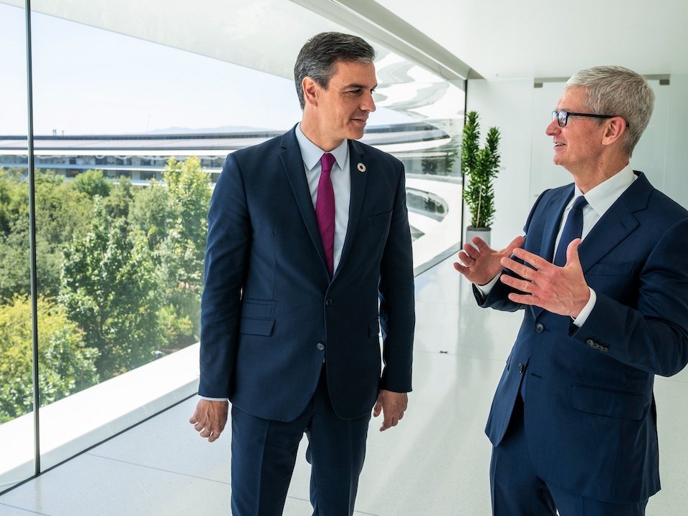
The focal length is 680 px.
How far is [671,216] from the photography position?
5.22ft

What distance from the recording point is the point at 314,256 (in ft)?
6.08

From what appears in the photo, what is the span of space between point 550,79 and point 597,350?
12.8m

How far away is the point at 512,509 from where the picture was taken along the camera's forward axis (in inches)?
72.2

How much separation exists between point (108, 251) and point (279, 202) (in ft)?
8.67

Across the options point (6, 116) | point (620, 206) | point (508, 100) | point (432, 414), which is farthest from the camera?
point (508, 100)

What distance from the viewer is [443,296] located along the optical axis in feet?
28.8

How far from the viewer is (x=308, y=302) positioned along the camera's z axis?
1.85 meters

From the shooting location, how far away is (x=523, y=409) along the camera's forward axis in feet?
5.92

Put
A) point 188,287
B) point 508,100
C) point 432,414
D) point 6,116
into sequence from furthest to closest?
point 508,100, point 188,287, point 432,414, point 6,116

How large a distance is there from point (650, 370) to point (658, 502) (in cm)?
223

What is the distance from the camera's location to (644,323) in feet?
4.93

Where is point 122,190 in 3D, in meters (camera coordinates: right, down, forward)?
(-1.44, -0.43, 4.33)

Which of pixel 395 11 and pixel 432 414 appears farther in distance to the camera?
pixel 395 11

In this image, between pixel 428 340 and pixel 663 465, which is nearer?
pixel 663 465

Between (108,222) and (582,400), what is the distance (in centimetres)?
328

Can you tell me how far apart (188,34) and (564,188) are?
387 centimetres

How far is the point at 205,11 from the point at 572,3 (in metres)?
3.92

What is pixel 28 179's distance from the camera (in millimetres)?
3315

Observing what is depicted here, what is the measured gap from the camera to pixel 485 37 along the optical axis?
9.04 meters

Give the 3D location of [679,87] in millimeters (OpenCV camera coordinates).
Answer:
(6165, -3148, 12664)

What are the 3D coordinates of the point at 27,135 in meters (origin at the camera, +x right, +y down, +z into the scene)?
(-1.57, -0.61, 3.30)

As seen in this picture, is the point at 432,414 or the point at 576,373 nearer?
the point at 576,373
